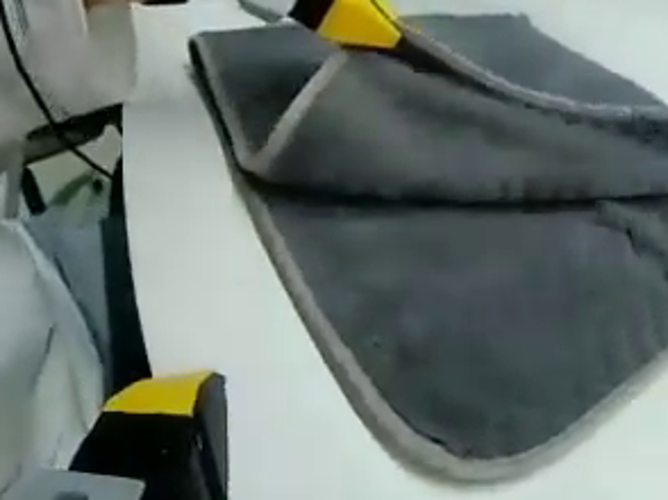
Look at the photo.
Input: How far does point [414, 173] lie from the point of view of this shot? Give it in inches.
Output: About 9.1 in.
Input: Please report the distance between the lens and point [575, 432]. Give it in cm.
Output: About 15.4 cm.
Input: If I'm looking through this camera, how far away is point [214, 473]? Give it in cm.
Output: About 9.5 cm.
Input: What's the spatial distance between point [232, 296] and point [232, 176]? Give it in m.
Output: About 0.083 m.
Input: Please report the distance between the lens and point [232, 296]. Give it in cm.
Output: About 20.5 cm.
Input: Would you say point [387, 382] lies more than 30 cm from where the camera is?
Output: No.
